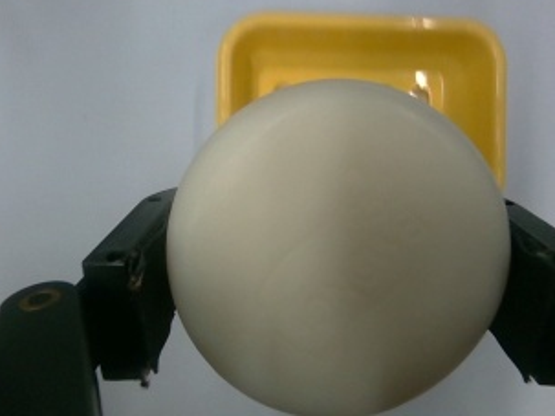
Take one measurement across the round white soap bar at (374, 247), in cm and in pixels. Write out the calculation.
Real size ≈ 5.6 cm
Opposite edges: (169, 247), (508, 247)
Size in the image = 508 − 169 = 339 px
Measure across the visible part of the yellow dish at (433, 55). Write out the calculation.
Real size ≈ 12.9 cm
Opposite edges: (220, 46), (503, 106)
Size in the image = √((503 − 220)² + (106 − 46)²) = 289 px
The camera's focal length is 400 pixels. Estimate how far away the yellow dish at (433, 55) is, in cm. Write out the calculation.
Distance = focal length × real size / size in the image = 400 × 12.9 / 289 = 17.9 cm
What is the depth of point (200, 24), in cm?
20.6
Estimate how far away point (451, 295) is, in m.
0.061
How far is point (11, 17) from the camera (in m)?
0.201
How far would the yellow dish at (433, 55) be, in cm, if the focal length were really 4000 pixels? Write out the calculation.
Distance = focal length × real size / size in the image = 4000 × 12.9 / 289 = 178.5 cm
